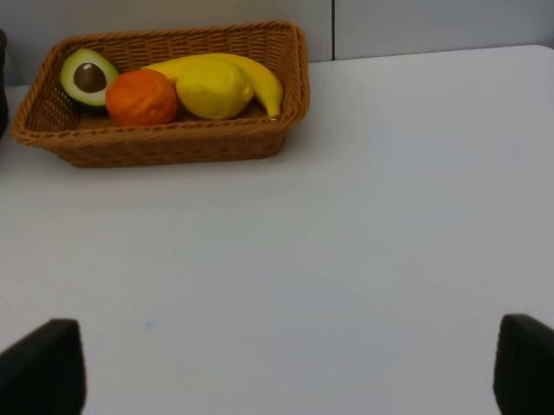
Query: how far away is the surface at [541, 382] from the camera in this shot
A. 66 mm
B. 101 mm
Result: B
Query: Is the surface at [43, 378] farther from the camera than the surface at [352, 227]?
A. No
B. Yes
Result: A
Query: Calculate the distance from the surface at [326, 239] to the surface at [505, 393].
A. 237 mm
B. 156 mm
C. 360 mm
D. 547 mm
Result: C
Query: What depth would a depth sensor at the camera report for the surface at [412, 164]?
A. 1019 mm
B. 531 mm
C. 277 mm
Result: B
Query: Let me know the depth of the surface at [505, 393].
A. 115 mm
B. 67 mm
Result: A
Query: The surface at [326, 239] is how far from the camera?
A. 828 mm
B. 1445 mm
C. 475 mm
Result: C
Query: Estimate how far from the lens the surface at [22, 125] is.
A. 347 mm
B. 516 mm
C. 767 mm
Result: B
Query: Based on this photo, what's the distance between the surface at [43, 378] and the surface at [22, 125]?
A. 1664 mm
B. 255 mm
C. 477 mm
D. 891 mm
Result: C
